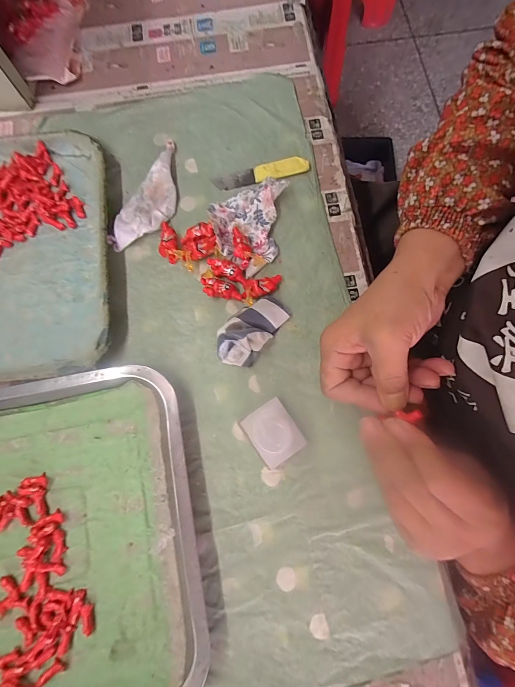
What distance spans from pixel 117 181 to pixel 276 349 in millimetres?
253

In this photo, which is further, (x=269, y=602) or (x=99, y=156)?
(x=99, y=156)

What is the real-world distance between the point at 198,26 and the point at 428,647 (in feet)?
2.239

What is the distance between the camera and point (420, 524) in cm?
21.5

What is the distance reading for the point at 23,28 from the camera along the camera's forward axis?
350 millimetres

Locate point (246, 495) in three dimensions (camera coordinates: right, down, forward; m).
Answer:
(-0.010, 0.135, 0.273)

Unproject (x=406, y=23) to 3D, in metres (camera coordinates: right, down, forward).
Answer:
(0.628, -1.352, 1.301)

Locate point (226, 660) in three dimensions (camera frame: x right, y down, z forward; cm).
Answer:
(-2.5, 25.3, 24.6)

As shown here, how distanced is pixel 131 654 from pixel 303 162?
47.6cm

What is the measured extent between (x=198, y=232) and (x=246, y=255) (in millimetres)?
56

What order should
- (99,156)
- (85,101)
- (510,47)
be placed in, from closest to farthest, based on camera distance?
1. (510,47)
2. (99,156)
3. (85,101)

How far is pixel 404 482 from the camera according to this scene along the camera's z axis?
208mm

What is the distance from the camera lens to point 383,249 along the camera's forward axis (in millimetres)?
423

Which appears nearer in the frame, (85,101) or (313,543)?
(313,543)

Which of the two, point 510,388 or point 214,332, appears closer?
point 510,388

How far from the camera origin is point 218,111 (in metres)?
0.352

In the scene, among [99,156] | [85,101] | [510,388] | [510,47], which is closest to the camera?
[510,388]

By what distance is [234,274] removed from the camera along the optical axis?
1.006 ft

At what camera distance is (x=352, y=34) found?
1281 mm

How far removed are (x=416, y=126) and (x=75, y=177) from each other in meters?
1.391

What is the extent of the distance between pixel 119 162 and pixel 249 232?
0.170 meters

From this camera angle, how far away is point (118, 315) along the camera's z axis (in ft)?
1.000

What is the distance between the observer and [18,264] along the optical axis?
12.28 inches
